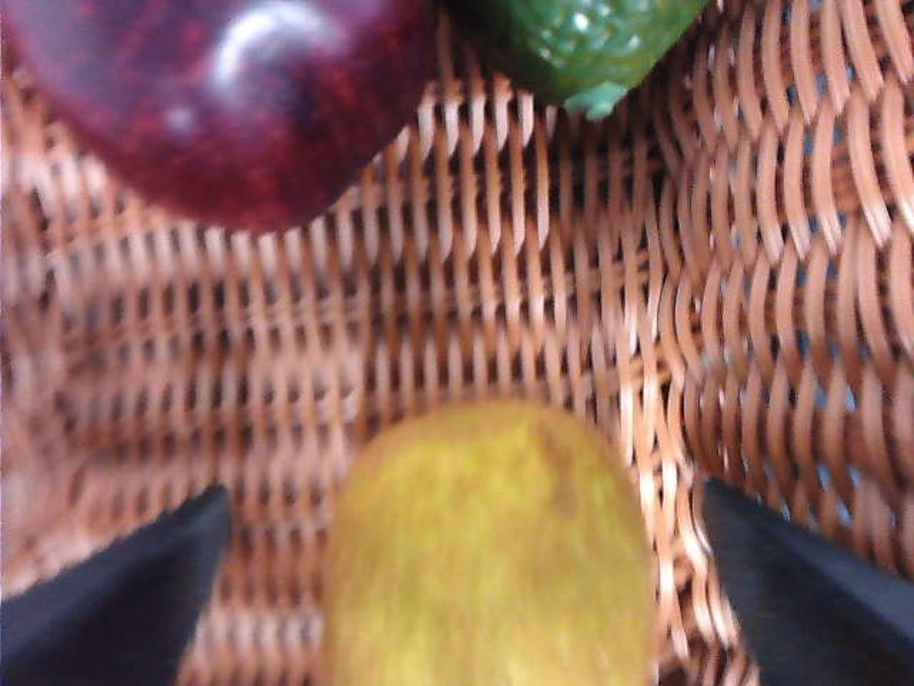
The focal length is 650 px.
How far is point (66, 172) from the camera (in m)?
0.138
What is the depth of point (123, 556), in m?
0.094
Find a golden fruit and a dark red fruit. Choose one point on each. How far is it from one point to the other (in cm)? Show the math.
Golden fruit: pixel (486, 549), depth ≈ 9.5 cm
Dark red fruit: pixel (216, 102), depth ≈ 8.6 cm
Offset in the image plane ≈ 7.2 cm
Depth offset = 9.5 - 8.6 = 0.9 cm
Total distance = sqrt(offset in the image plane^2 + depth offset^2) = sqrt(7.2^2 + 0.9^2) = 7.3 cm
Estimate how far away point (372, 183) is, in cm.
13.9
